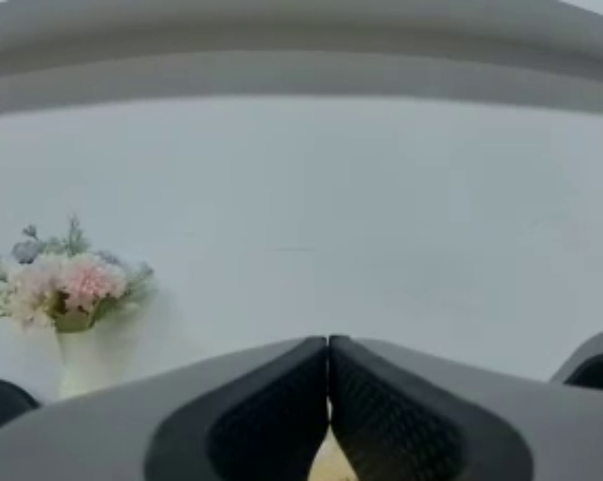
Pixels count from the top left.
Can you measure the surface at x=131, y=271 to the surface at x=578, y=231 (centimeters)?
Looks like 88.2 cm.

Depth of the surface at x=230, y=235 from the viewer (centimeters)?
Depth: 53.3 cm.

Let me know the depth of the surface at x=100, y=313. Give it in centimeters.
Close to 41.5 cm.

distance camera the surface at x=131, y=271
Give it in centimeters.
It's about 50.0 cm away.

